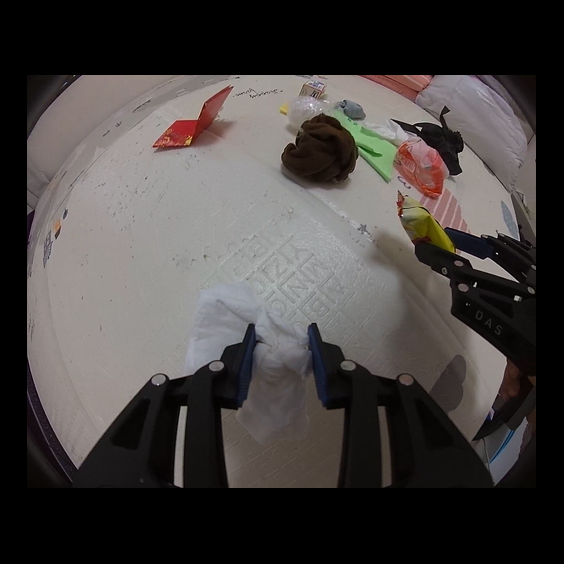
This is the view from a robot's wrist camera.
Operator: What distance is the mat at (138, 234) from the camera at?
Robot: Roughly 0.178 m from the viewpoint.
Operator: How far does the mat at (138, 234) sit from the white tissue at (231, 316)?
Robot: Approximately 0.163 m.
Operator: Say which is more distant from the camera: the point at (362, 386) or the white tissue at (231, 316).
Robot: The white tissue at (231, 316) is the farther one.
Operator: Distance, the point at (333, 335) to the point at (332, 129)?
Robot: About 0.194 m apart.
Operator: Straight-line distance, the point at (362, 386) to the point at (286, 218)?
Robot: The distance is about 0.161 m.
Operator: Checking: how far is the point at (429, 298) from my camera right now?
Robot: Roughly 0.164 m.
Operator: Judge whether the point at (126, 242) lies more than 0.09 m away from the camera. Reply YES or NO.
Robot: YES.
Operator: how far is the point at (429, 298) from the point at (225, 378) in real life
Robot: Just about 0.204 m.
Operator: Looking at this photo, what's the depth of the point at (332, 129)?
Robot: Around 0.143 m.
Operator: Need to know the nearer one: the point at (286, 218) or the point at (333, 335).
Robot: I'd say the point at (333, 335).
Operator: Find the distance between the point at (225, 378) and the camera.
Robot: It's 0.069 m away.
